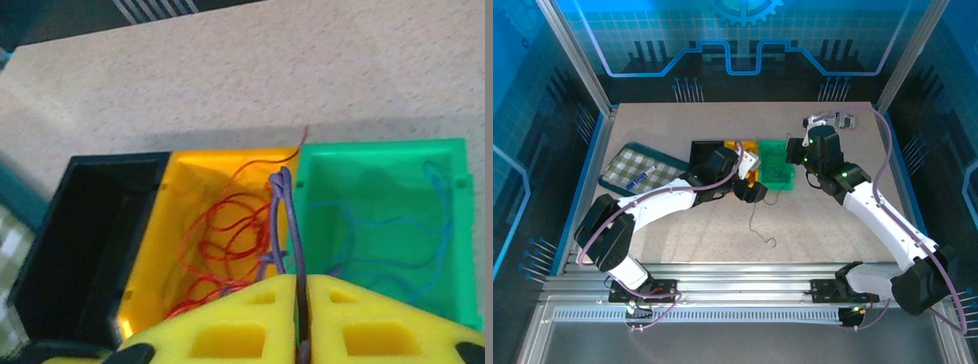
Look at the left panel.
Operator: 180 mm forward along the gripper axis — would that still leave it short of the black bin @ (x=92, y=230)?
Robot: yes
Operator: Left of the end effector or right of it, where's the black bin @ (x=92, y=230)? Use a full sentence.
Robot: To bring the tool in line with the black bin @ (x=92, y=230), nudge it left.
